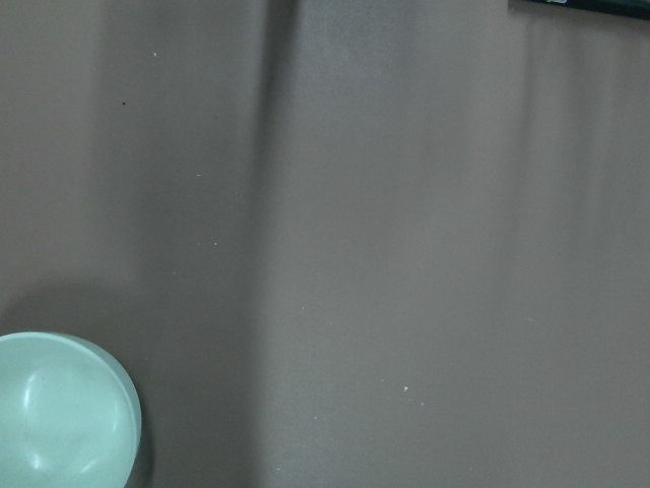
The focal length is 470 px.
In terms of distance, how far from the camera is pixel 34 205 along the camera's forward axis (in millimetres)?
355

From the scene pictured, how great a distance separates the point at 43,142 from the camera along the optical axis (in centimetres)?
35.4

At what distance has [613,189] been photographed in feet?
1.20

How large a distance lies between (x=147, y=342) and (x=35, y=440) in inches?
4.29

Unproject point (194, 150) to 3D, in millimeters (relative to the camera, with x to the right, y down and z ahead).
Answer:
(-100, -70, 358)

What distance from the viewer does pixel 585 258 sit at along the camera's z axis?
36.7 cm

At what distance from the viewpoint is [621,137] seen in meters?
0.37

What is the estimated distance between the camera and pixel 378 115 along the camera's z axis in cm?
36.1

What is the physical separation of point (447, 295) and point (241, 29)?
25.8 cm

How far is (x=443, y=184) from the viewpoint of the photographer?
0.36 metres

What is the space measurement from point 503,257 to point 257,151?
8.15 inches

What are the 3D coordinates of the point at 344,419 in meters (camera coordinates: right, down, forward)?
(0.014, 0.137, 0.364)

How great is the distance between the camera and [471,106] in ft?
1.19

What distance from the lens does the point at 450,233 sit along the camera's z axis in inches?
14.35

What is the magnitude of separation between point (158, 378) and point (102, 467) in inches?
2.90

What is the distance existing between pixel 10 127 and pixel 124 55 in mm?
102

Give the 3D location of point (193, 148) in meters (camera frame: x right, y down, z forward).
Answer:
(-0.101, -0.071, 0.358)

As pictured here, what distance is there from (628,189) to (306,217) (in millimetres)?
253
